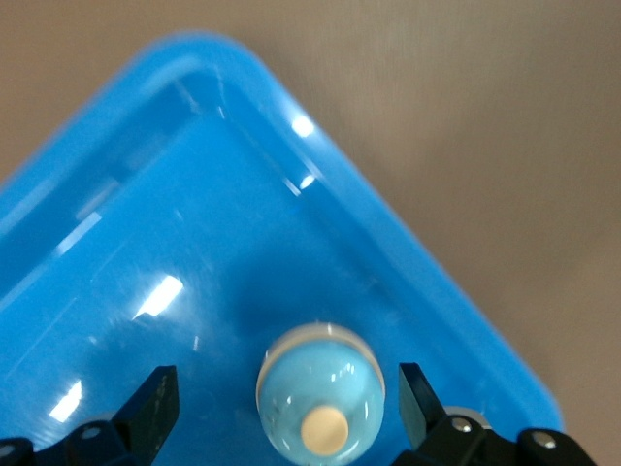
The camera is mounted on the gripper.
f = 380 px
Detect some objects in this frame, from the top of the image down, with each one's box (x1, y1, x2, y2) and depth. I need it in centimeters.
blue plastic tray: [0, 35, 562, 465]; 18.3 cm
light blue ceramic jar: [256, 323, 385, 466]; 16.0 cm

